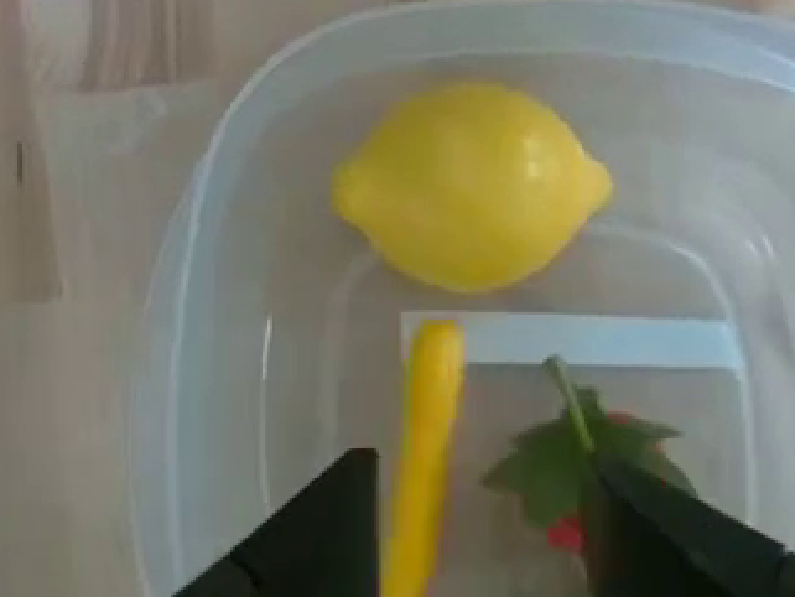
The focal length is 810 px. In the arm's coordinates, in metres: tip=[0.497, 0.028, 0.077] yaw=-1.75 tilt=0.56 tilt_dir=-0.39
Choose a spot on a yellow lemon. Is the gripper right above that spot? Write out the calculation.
Yellow lemon: pixel (466, 184)
Going straight down, the gripper lands at: (431, 491)
Error right in the picture ≈ 0.002 m
Error up in the picture ≈ 0.057 m
Picture right, in the arm's axes = (cos(yaw), sin(yaw)) = (cos(-1.75), sin(-1.75)) = (-0.178, -0.984)
Picture up, in the arm's axes = (-sin(yaw), cos(yaw)) = (0.984, -0.178)
Move = error right × picture right + error up × picture up = 0.002 × (-0.178, -0.984) + 0.057 × (0.984, -0.178) = (0.056, -0.012) m
Target = tip + move = (0.497, 0.028) + (0.056, -0.012) = (0.553, 0.016) m
Distance to move = √(0.056² + (-0.012)²) = 0.057 m
Lined up (within 0.02 m)? 0.057 ≥ 0.02, so no
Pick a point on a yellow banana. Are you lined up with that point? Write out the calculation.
Yellow banana: pixel (422, 474)
Going straight down, the gripper lands at: (431, 491)
Error right in the picture ≈ -0.003 m
Error up in the picture ≈ 0.004 m
Picture right, in the arm's axes = (cos(yaw), sin(yaw)) = (cos(-1.75), sin(-1.75)) = (-0.178, -0.984)
Picture up, in the arm's axes = (-sin(yaw), cos(yaw)) = (0.984, -0.178)
Move = error right × picture right + error up × picture up = -0.003 × (-0.178, -0.984) + 0.004 × (0.984, -0.178) = (0.004, 0.002) m
Target = tip + move = (0.497, 0.028) + (0.004, 0.002) = (0.501, 0.030) m
Distance to move = √(0.004² + 0.002²) = 0.004 m
Lined up (within 0.02 m)? 0.004 < 0.02, so yes
